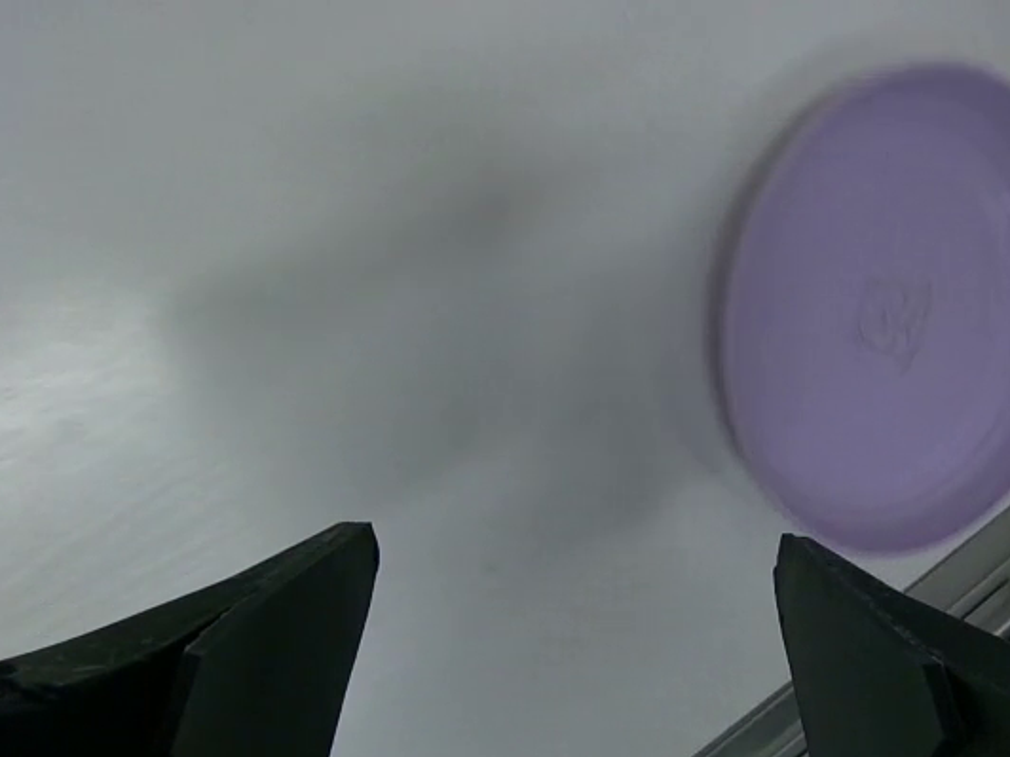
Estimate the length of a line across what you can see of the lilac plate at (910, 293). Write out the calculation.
Physical size ≈ 20.4 cm
Edge pixels: (860, 548), (956, 64)
Apparent size = √((956 − 860)² + (548 − 64)²) = 493 px
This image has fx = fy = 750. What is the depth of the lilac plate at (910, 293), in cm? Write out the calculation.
Distance = focal length × physical size / apparent size = 750 × 20.4 / 493 = 31.0 cm
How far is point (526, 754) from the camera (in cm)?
30.1
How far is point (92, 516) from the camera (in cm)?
21.9
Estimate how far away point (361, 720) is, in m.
0.268
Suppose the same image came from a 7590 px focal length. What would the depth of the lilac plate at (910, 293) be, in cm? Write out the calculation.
Distance = focal length × physical size / apparent size = 7590 × 20.4 / 493 = 314.1 cm
